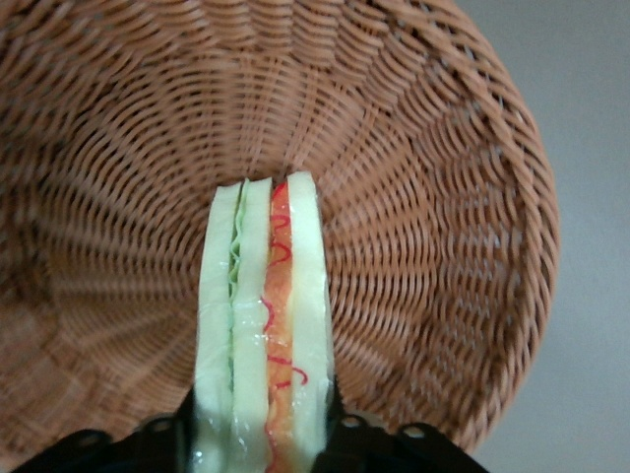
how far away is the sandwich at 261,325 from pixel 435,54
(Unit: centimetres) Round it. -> roughly 13 centimetres
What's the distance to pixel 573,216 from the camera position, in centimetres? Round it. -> Around 22 centimetres.
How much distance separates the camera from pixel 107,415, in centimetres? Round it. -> 21 centimetres or so.
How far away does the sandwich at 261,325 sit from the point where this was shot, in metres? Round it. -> About 0.14 metres.
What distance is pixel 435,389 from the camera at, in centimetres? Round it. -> Depth: 21 centimetres.
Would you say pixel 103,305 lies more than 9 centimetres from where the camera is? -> yes
